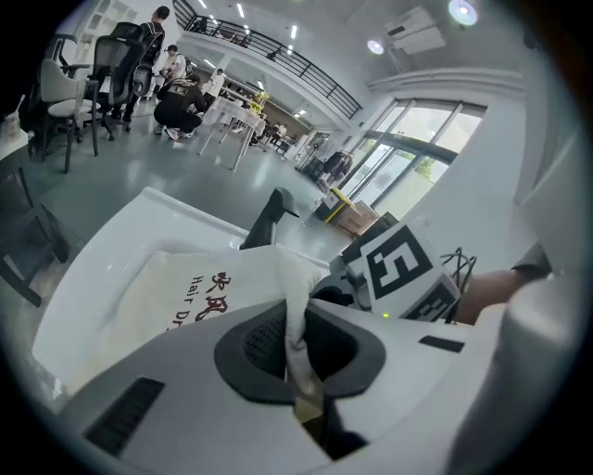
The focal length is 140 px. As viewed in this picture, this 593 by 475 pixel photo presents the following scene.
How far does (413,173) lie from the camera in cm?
231.2

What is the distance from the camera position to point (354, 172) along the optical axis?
3.872m

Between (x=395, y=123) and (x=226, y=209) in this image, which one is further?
(x=395, y=123)

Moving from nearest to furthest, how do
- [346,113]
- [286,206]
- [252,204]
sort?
[286,206]
[252,204]
[346,113]

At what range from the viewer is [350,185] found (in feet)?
12.806

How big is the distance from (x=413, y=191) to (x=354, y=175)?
77.16 inches

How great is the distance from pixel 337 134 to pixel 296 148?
190.9 cm

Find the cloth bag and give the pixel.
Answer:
(208, 288)

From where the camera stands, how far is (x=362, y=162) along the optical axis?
3679 millimetres

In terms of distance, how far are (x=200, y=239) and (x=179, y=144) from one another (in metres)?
2.021

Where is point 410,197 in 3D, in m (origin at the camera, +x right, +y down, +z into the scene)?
(2.359, -0.705, 2.270)

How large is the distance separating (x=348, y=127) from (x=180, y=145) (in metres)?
5.599

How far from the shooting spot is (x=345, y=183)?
4086mm

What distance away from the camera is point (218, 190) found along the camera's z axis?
1200 millimetres

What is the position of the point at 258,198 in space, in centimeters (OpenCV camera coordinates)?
(-40.4, -37.9, 153.8)

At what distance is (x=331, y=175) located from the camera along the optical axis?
4.580 meters

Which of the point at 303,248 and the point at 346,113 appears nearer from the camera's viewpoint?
the point at 303,248

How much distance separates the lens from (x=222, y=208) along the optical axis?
108.1 cm
